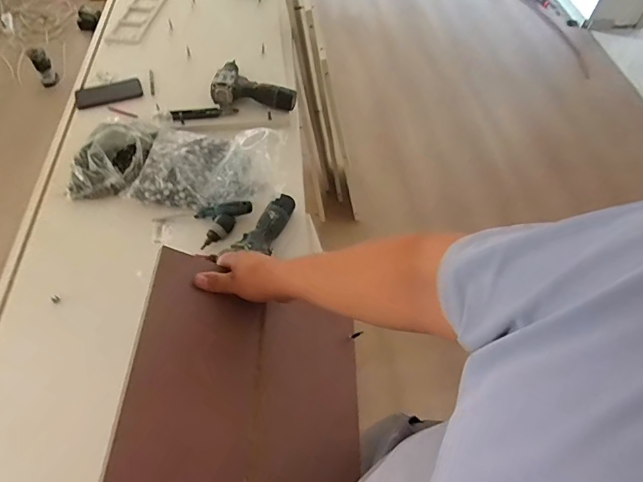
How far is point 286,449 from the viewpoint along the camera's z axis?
2.342 ft

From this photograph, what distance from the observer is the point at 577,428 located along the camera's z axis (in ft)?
0.684

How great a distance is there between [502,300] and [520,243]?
0.048 m

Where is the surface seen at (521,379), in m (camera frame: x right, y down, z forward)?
(0.111, 0.077, 0.245)

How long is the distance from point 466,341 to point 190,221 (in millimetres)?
730

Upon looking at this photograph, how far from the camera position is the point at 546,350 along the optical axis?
0.237 metres

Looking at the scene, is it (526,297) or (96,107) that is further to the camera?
(96,107)

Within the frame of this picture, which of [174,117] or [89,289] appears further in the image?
[174,117]

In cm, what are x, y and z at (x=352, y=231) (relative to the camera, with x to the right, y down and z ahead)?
(13.2, -4.0, 186.9)

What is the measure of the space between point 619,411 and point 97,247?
92.6 cm

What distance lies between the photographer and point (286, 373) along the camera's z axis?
74.3 centimetres

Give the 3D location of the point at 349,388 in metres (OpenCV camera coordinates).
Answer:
(0.047, 0.251, 0.746)

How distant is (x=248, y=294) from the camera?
607 millimetres

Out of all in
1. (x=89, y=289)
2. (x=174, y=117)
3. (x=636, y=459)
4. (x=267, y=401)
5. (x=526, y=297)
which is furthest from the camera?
(x=174, y=117)

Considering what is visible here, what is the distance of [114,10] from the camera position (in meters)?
1.517

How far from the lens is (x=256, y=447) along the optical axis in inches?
27.98

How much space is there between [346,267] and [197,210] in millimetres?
532

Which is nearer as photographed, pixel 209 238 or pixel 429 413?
pixel 209 238

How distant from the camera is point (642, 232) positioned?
0.241m

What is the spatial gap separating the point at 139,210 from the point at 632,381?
36.46 inches

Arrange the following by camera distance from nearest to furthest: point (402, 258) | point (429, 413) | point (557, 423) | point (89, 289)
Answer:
point (557, 423), point (402, 258), point (89, 289), point (429, 413)

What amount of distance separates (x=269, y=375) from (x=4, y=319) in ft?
1.634

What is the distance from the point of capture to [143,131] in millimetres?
1016
